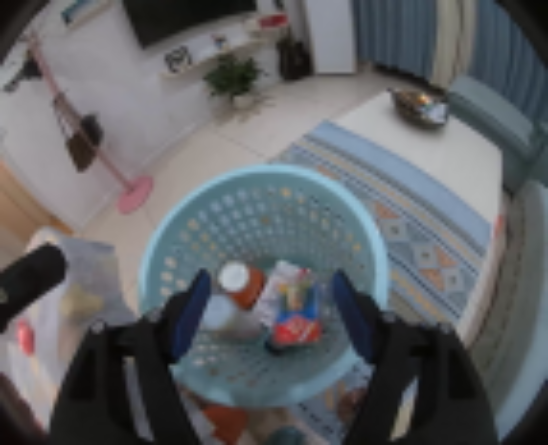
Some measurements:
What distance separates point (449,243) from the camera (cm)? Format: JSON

{"estimate_cm": 39.0}

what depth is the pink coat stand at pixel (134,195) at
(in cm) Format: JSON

{"estimate_cm": 132.5}

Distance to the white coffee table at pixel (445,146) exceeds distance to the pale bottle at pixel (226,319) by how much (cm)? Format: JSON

{"estimate_cm": 31.0}

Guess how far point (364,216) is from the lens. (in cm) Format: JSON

{"estimate_cm": 19.7}

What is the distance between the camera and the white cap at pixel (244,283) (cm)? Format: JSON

{"estimate_cm": 32.2}

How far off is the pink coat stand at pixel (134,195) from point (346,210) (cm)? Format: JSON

{"estimate_cm": 159.0}

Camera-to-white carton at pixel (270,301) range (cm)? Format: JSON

{"estimate_cm": 37.8}

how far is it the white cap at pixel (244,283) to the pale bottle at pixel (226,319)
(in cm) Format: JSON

{"estimate_cm": 8.9}

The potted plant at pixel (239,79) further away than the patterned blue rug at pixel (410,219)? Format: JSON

{"estimate": true}

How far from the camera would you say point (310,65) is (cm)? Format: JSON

{"estimate_cm": 185.8}

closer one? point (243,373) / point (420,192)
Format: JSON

{"estimate": "point (243,373)"}

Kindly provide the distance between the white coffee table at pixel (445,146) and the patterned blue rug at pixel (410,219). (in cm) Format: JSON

{"estimate_cm": 40.7}

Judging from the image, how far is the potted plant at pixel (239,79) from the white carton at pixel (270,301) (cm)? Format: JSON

{"estimate_cm": 165.4}

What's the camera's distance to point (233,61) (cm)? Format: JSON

{"estimate_cm": 139.8}

